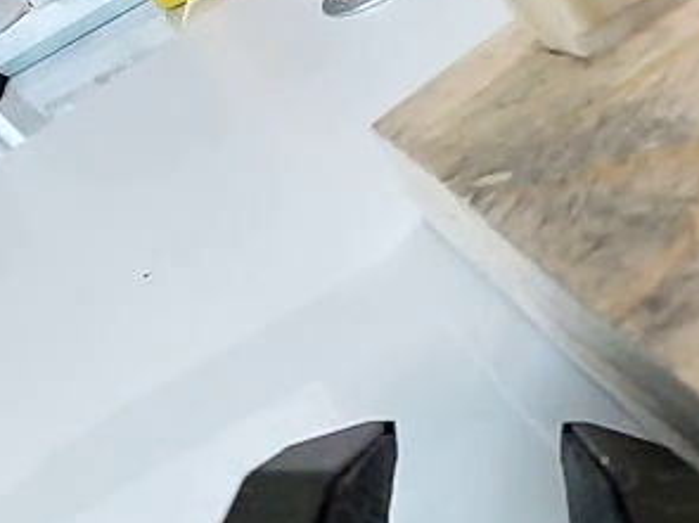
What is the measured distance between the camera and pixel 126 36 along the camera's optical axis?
0.54 m

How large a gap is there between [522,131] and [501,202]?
0.064 ft

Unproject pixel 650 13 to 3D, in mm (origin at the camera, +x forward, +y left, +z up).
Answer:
(139, -57, 47)

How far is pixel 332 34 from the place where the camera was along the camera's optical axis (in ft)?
0.97

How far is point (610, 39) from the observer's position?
0.460 ft

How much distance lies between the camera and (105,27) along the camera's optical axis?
62.2cm

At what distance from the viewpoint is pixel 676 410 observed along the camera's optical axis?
7.8 cm

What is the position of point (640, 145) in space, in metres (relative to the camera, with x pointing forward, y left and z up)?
(0.108, -0.044, 0.018)

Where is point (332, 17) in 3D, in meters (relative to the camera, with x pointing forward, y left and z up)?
(0.314, 0.004, 0.095)

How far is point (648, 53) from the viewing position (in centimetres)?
13.2

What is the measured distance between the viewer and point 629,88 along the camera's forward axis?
12.5 centimetres

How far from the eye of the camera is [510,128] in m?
0.13

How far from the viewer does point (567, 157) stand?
0.12m
